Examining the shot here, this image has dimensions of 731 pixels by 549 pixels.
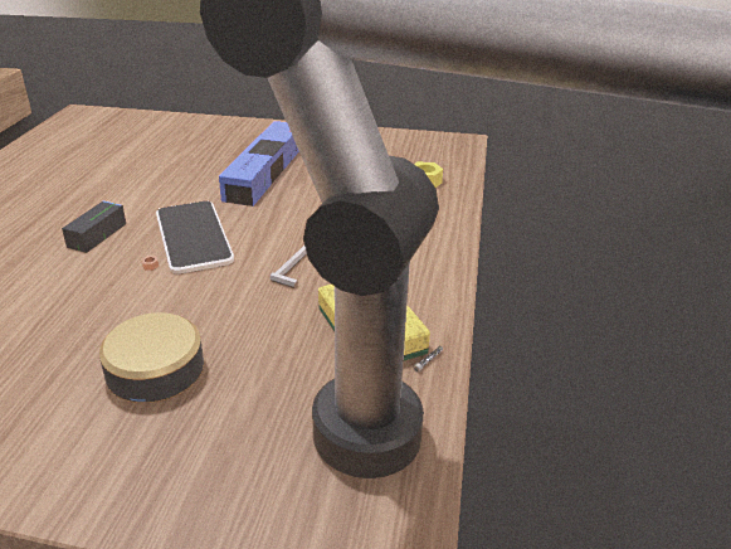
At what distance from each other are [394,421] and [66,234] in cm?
45.3

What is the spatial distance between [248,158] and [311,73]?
522 millimetres

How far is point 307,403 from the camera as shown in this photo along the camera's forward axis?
0.563m

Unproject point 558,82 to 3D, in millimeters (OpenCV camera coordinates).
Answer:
(102, -102, 364)

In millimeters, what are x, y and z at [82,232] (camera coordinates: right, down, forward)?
(-312, -46, 728)

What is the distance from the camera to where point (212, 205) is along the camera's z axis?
82.1cm

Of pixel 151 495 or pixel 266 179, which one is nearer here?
pixel 151 495

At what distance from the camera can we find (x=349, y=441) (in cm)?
48.5

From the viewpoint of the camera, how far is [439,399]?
0.571 m

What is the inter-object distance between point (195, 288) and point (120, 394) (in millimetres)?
165

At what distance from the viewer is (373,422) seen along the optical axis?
1.612 feet

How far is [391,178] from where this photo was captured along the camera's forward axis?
403mm

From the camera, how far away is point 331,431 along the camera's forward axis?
49.2 cm

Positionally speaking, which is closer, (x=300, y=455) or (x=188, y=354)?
(x=300, y=455)

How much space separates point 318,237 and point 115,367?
24.3cm

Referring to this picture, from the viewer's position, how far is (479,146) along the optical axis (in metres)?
0.999

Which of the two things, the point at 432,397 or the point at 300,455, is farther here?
the point at 432,397
